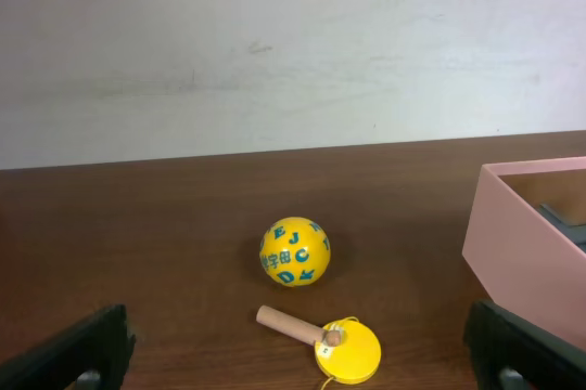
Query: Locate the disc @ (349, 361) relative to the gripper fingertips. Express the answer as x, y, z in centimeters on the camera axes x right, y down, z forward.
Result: (3.6, 8.7, 16.1)
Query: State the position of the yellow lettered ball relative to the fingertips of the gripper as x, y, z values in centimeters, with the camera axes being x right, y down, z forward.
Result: (-0.6, 1.3, 22.5)
